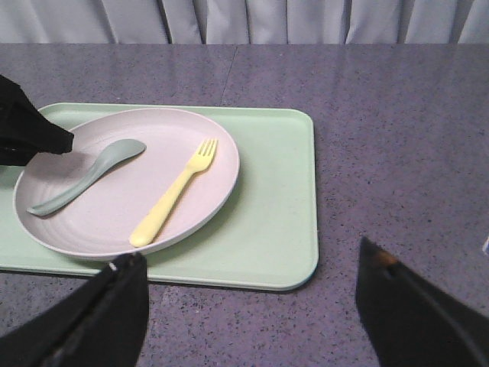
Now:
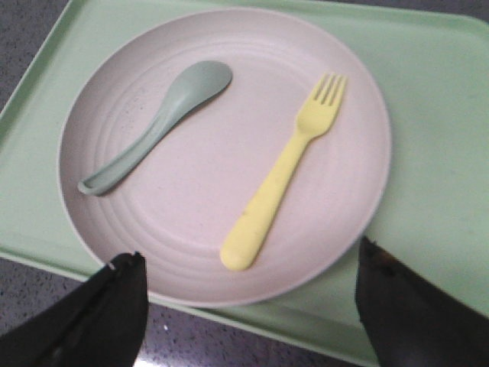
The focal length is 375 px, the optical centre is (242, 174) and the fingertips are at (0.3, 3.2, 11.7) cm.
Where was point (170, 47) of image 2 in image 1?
[103, 133]
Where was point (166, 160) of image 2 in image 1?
[95, 195]
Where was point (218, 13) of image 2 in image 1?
[137, 111]
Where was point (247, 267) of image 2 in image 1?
[148, 244]
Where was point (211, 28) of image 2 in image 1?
[132, 121]
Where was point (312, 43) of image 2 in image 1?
[196, 124]
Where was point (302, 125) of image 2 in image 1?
[190, 166]
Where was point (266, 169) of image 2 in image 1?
[165, 192]
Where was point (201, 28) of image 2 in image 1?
[125, 122]
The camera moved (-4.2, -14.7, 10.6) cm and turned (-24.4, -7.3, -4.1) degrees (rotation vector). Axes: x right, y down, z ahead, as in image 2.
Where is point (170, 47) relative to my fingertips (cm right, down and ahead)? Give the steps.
Same point in image 1: (103, 133)
Lens distortion: small
Corrected for the turn = (103, 133) rotated by (24.4, 7.3, 4.1) degrees = (148, -52)
Disparity in y = -52 - 47 = -99 px
Pixels from centre = -52 - 174 = -226 px
Depth = (focal length * move down - pixels from centre * move ahead) / disparity = (375 * (-14.7) - (-226) * 10.6) / (-99) = (-5512.5 - (-2395.6)) / (-99) = -3116.9 / (-99) = 31.5 cm
Right of the camera = (x - centre x) * depth / focal length = (170 - 242) * 31.5 / 375 = -6.0 cm
Down from the camera = (y - centre y) * depth / focal length = (47 - 174) * 31.5 / 375 = -10.7 cm
Offset = (right, down, depth) - fingertips = (-6.0, -10.7, 31.5) - (0.3, 3.2, 11.7) = (-6.3, -13.9, 19.8) cm
Between the fingers? no
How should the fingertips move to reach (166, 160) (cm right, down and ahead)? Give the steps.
Same point in image 1: (95, 195)
Lens distortion: small
Corrected for the turn = (95, 195) rotated by (24.4, 7.3, 4.1) degrees = (144, 22)
Disparity in y = 22 - 160 = -138 px
Pixels from centre = 22 - 174 = -152 px
Depth = (focal length * move down - pixels from centre * move ahead) / disparity = (375 * (-14.7) - (-152) * 10.6) / (-138) = (-5512.5 - (-1611.2)) / (-138) = -3901.3 / (-138) = 28.3 cm
Right of the camera = (x - centre x) * depth / focal length = (166 - 242) * 28.3 / 375 = -5.7 cm
Down from the camera = (y - centre y) * depth / focal length = (160 - 174) * 28.3 / 375 = -1.1 cm
Offset = (right, down, depth) - fingertips = (-5.7, -1.1, 28.3) - (0.3, 3.2, 11.7) = (-6.0, -4.3, 16.6) cm
Between the fingers? no
